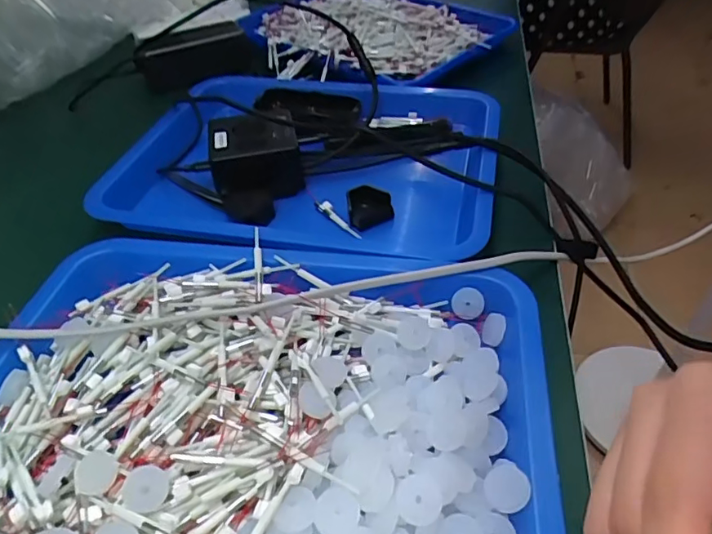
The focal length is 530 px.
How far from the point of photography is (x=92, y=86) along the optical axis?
61.9 centimetres

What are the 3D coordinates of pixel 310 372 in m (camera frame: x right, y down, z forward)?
(-0.025, 0.059, 0.293)

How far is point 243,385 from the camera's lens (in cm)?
31.3

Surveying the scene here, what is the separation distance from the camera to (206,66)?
64.7 centimetres

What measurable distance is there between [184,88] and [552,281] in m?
0.504

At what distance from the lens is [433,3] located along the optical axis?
73.2 centimetres

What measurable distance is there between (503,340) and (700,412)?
16.7 cm

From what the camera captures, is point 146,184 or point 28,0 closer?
point 146,184

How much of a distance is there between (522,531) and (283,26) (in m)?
0.641

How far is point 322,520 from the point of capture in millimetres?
238

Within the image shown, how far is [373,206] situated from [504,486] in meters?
0.256

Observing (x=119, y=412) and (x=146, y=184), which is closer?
(x=119, y=412)

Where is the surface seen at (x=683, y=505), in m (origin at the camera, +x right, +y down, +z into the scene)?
(0.095, 0.069, 0.152)

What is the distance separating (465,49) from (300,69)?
20.1 cm

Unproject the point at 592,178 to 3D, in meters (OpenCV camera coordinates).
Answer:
(0.684, -0.256, 1.527)

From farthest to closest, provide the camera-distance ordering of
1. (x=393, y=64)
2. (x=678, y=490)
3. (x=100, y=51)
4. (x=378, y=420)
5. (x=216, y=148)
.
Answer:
(x=100, y=51) → (x=393, y=64) → (x=216, y=148) → (x=378, y=420) → (x=678, y=490)

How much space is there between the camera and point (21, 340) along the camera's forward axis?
317mm

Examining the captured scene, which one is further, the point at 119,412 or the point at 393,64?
the point at 393,64

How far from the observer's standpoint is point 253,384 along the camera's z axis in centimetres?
30.9

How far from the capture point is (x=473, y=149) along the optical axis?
18.50 inches

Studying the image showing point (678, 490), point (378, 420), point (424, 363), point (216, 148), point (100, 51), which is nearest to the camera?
point (678, 490)

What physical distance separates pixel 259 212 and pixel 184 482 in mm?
242

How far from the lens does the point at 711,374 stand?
173mm
